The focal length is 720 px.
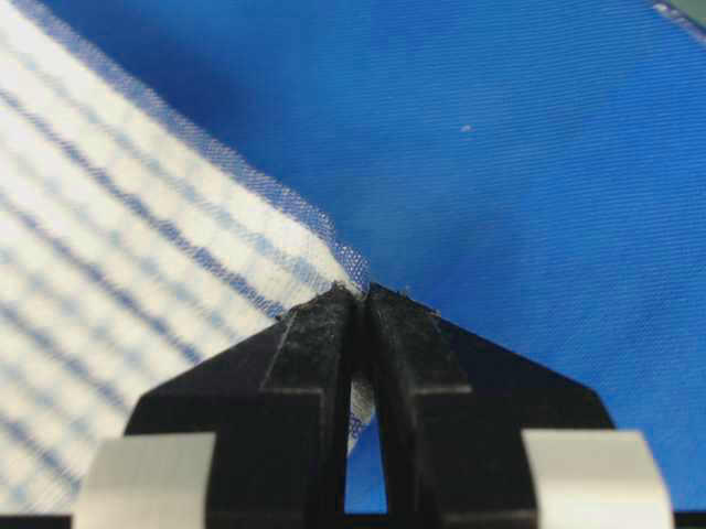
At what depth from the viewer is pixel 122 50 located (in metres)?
0.225

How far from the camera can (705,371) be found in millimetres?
193

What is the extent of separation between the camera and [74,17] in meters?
0.229
